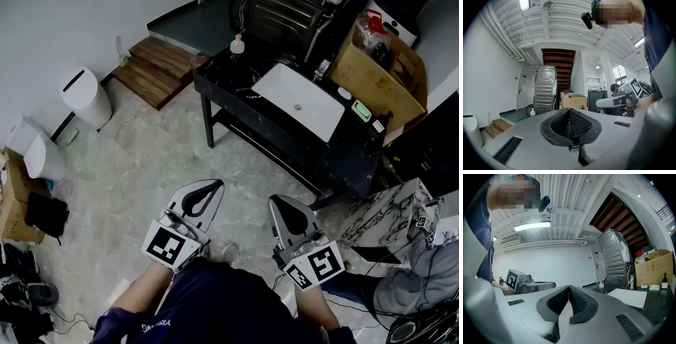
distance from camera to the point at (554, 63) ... 2.04 meters.
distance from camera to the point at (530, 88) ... 2.87 meters.
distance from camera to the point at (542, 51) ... 1.55 meters.
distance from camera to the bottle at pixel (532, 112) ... 0.62 meters.
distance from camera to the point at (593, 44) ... 1.47 meters.
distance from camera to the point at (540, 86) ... 1.16 meters.
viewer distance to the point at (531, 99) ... 2.93 meters.
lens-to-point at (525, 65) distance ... 2.15 meters.
